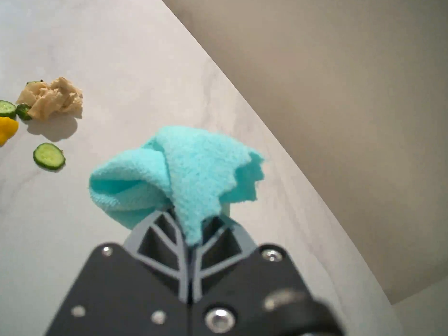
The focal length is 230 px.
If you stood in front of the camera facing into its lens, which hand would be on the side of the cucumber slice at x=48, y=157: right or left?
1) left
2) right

2)

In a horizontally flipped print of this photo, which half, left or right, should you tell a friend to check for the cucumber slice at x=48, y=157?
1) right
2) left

1)

